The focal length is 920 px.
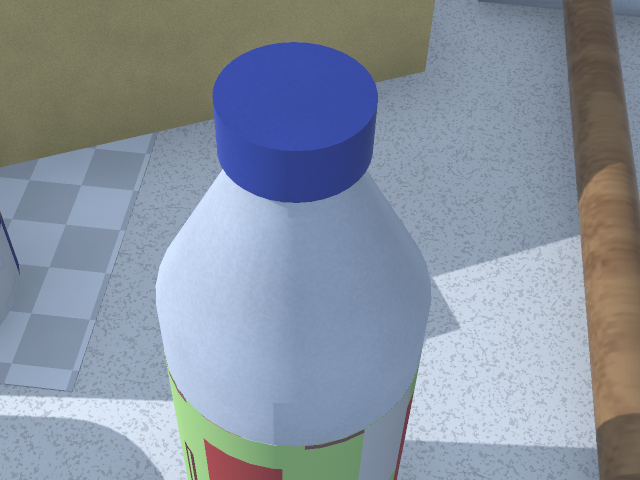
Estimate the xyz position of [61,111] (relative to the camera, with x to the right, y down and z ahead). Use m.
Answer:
(-0.112, -0.056, 0.398)

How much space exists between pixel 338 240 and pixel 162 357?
7.33 inches

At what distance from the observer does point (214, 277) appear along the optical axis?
0.606 ft

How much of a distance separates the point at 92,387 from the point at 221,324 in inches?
6.62

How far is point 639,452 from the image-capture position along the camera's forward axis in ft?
0.979

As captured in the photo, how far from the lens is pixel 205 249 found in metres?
0.186

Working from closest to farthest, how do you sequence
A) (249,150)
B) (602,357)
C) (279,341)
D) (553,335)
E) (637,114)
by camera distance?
(249,150)
(279,341)
(602,357)
(553,335)
(637,114)

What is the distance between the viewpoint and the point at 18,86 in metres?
0.381

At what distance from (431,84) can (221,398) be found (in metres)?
0.292

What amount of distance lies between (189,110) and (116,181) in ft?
0.159

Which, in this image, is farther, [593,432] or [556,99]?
[556,99]

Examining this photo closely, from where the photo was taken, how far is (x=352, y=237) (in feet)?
0.589

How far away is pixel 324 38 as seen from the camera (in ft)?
1.381

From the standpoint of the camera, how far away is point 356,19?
419 mm

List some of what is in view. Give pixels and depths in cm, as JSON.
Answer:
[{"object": "bottle", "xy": [293, 283], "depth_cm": 17.9}]

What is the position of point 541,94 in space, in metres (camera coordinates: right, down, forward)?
(0.109, -0.071, 0.452)

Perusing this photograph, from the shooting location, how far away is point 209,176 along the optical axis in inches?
16.12
